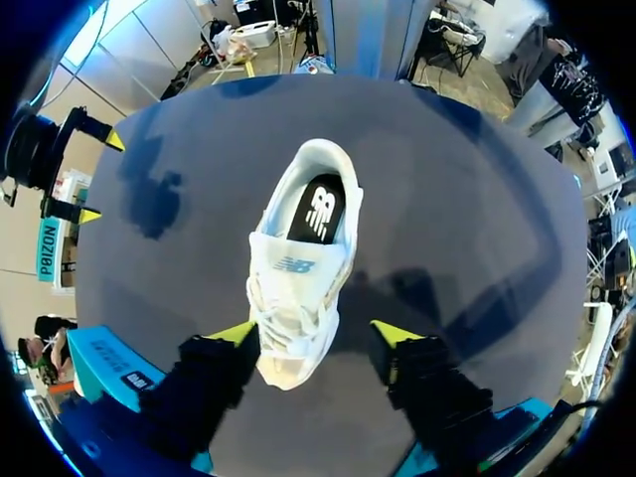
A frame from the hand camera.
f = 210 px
- measured depth of the tongue near column 296, row 264: 18.1cm
- the spot at column 221, row 316 observed depth: 28.1cm
- range offset the spot at column 474, row 266 behind the spot at column 314, row 248: 7.4cm
- camera-to-spot at column 460, row 239 distance: 26.2cm
- relative depth the spot at column 310, row 376 wrt the spot at column 290, row 373: 6.0cm
